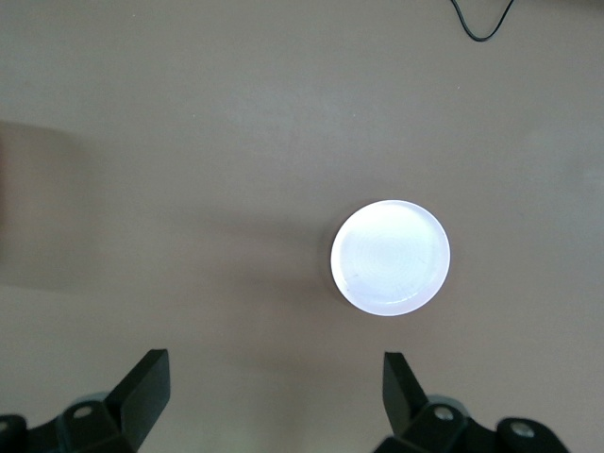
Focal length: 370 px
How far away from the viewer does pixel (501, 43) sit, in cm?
53.4 centimeters
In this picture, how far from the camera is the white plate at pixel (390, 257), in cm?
58.1 centimeters
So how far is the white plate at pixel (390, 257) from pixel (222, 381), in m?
0.351 meters
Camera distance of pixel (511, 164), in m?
0.562 meters
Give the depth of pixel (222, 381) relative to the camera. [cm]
61.7 centimeters
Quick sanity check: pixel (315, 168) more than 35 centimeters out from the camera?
yes
